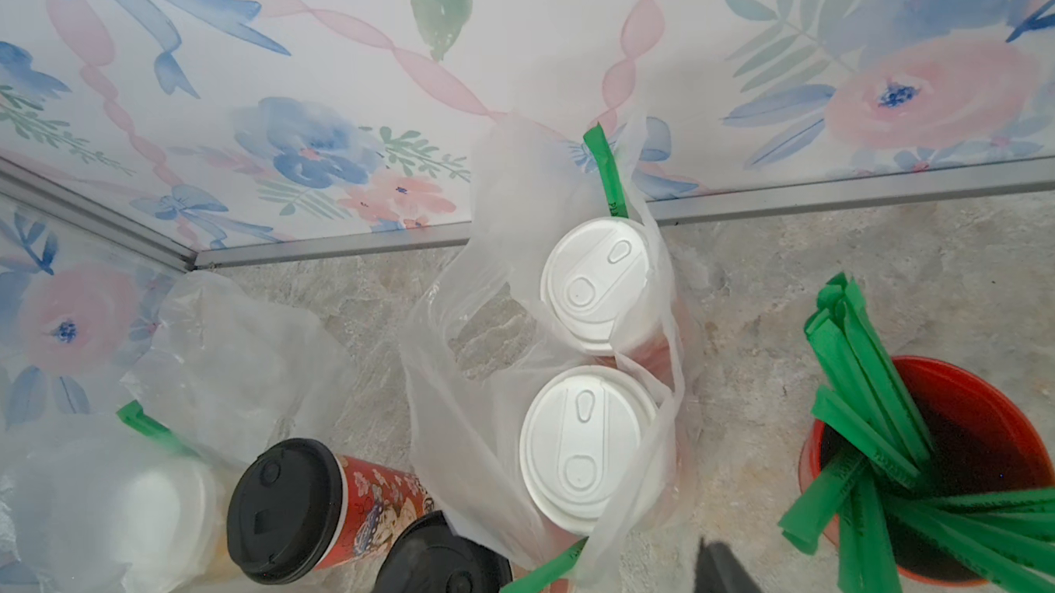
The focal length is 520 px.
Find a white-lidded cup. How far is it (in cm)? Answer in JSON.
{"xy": [588, 420], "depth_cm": 30.6}
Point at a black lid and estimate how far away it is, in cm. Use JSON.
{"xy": [288, 494], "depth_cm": 35.5}
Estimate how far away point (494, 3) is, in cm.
37.6
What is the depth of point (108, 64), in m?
0.470
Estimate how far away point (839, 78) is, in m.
0.406
